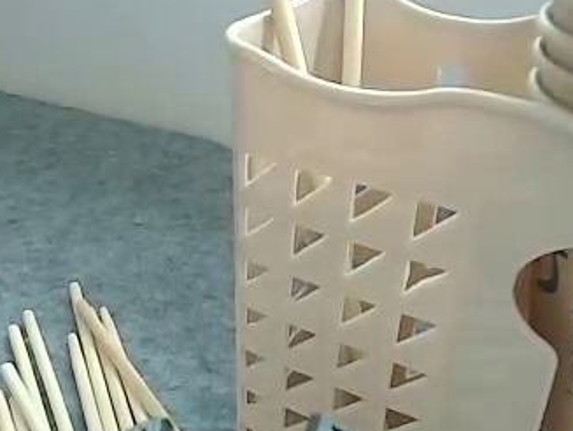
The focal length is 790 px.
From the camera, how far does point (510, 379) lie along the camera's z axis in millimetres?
190

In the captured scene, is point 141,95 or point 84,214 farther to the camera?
point 141,95

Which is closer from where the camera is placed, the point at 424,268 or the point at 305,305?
the point at 424,268

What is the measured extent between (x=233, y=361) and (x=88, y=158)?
0.231 metres

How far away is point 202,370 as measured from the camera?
329 millimetres

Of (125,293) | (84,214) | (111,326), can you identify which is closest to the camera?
(111,326)

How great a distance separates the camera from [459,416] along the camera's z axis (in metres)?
0.202

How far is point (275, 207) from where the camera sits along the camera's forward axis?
8.07 inches

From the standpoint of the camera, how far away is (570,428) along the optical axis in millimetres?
197

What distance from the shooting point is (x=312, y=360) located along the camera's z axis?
22.1cm

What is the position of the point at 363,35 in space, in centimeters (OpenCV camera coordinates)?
(2.3, -5.3, 24.4)

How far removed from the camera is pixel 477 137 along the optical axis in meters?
0.169

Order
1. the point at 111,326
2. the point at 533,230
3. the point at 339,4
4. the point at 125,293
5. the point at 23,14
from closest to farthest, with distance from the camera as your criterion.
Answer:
the point at 533,230, the point at 339,4, the point at 111,326, the point at 125,293, the point at 23,14

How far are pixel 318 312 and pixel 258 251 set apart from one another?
23 mm

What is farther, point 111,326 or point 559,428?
point 111,326

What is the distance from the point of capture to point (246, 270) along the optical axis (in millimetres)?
222

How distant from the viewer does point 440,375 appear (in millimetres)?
200

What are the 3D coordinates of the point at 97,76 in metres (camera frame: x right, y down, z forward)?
(-0.139, -0.102, 0.584)

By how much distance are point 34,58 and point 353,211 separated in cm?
47.7

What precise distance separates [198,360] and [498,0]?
250 millimetres

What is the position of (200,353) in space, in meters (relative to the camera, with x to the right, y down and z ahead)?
(-0.037, 0.060, 0.339)

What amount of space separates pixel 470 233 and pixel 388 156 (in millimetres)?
25

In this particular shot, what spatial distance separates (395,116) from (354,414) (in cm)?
8.9
